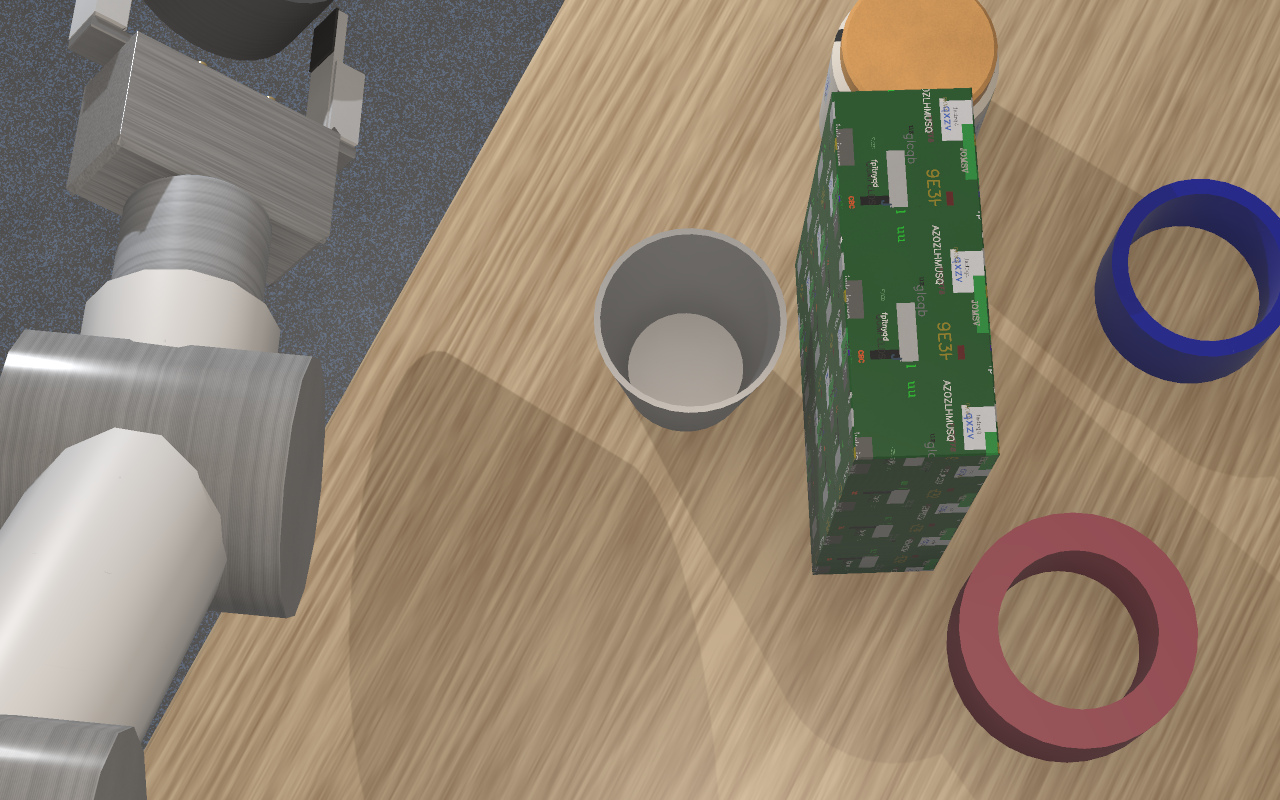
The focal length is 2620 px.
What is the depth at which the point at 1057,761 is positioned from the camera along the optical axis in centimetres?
126.5

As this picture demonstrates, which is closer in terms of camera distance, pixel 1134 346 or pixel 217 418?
pixel 217 418

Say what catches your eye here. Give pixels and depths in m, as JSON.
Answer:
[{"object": "box", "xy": [894, 331], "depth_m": 1.083}]

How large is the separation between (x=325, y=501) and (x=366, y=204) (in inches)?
37.75

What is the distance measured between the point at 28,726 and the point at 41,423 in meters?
0.195

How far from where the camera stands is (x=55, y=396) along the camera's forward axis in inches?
38.23

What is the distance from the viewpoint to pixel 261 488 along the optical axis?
3.156 ft

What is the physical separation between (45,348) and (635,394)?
324mm

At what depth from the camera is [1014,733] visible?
1235mm

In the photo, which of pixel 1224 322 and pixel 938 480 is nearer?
pixel 938 480

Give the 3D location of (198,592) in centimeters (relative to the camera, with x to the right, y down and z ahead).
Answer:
(-15.8, 6.9, 93.9)

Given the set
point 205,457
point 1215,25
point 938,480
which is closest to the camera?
point 205,457

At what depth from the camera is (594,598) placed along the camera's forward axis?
50.63 inches

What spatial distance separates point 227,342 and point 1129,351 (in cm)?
50.2

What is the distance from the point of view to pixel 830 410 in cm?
116.5

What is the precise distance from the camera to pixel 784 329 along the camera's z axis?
123.4cm

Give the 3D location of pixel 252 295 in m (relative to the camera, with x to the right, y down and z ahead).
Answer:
(-0.153, -0.041, 1.035)

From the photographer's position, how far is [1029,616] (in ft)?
4.219
